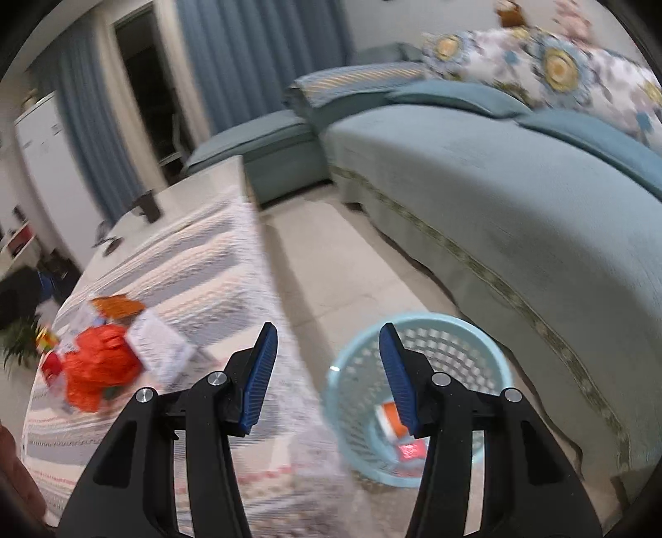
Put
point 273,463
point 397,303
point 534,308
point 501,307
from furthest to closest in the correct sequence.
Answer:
1. point 397,303
2. point 501,307
3. point 534,308
4. point 273,463

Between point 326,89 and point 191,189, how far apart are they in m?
0.721

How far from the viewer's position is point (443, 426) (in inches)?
2.12

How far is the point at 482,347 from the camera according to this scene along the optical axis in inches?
13.00

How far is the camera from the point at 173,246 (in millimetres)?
465

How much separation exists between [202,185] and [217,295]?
26.45 inches

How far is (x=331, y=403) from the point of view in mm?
327

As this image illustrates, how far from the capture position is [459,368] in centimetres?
39.7

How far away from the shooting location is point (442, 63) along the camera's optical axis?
80.5cm

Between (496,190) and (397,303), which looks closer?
(496,190)

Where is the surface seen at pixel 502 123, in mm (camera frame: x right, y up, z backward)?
(506, 426, -528)

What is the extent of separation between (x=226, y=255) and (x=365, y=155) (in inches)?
24.48

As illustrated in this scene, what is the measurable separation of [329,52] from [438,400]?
2.656m

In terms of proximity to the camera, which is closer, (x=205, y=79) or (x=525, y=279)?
(x=525, y=279)

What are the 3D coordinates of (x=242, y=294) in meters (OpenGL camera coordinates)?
(-0.110, -0.032, -0.306)

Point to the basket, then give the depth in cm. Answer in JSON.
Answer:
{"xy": [488, 351], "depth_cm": 31.9}

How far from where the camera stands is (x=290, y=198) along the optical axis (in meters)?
1.447

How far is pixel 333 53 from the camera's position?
1.751 meters
